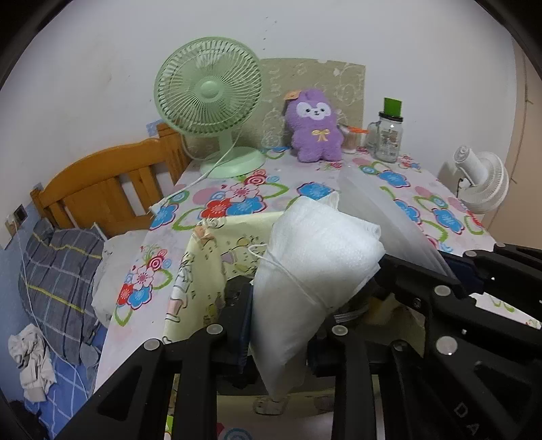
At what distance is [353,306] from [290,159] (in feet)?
1.485

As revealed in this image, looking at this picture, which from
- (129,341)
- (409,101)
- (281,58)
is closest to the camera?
(129,341)

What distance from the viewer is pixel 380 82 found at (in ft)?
1.491

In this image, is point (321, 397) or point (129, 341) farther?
point (129, 341)

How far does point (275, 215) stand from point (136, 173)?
631 millimetres

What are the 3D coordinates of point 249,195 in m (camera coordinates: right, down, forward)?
(-0.044, -0.079, 0.395)

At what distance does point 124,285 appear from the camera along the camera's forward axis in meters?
0.245

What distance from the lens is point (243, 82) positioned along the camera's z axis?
12.11 inches

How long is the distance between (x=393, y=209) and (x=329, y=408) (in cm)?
10.7

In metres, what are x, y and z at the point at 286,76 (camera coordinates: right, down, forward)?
(0.037, -0.448, 0.457)

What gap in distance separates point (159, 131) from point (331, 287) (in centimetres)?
62.8

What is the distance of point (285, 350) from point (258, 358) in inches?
0.86

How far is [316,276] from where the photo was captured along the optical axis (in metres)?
0.079

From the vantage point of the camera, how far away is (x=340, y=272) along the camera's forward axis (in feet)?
0.255

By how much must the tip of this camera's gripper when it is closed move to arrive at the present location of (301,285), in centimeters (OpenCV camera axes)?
(1.2, -1.6, -5.1)

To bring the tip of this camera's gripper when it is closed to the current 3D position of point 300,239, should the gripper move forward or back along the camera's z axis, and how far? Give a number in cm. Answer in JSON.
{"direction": "back", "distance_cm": 4.1}

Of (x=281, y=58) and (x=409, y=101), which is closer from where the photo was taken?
(x=281, y=58)

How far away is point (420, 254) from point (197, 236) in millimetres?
162

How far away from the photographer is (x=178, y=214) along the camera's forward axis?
36.8 cm

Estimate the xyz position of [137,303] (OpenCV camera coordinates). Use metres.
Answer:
(-0.180, 0.088, 0.225)

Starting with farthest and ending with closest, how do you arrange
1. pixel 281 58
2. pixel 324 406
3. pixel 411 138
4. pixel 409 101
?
pixel 411 138
pixel 409 101
pixel 281 58
pixel 324 406

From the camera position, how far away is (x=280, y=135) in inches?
22.85

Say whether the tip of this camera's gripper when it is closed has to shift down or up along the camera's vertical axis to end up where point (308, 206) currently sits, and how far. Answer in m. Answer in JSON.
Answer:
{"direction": "up", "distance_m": 0.049}

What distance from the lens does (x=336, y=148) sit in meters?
0.480

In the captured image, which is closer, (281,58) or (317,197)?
(317,197)

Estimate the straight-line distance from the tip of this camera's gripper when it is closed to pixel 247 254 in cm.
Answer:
7.9

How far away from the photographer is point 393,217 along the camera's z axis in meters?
0.097
